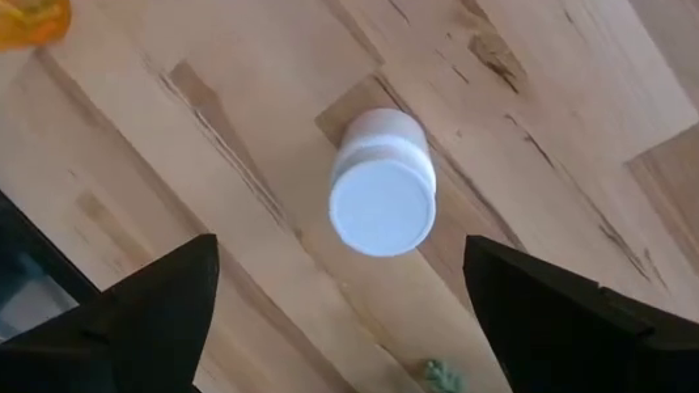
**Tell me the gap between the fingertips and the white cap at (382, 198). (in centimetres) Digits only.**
3.7

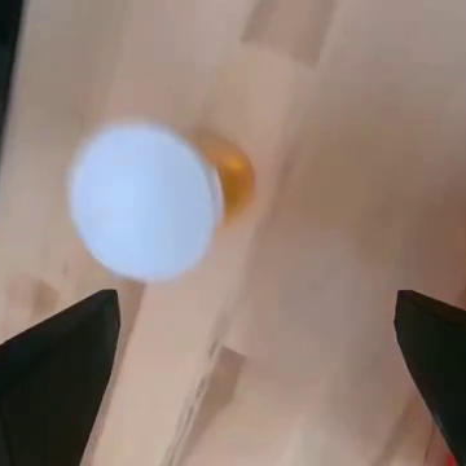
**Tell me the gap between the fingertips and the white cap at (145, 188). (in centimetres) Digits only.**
4.5

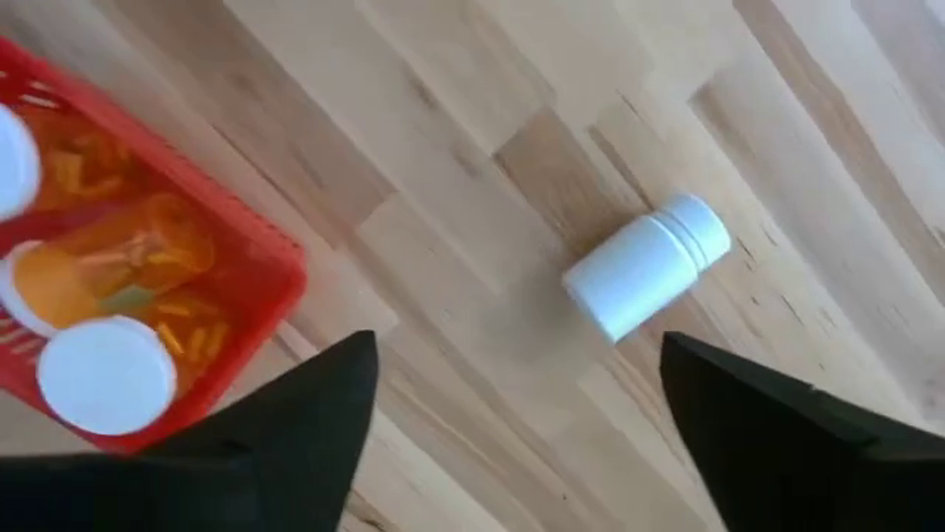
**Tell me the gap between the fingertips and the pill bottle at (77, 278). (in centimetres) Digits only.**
19.9

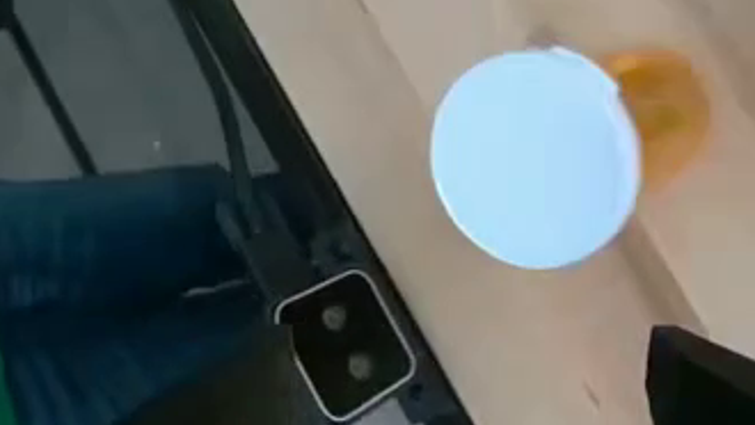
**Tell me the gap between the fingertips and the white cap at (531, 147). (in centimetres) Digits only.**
5.5

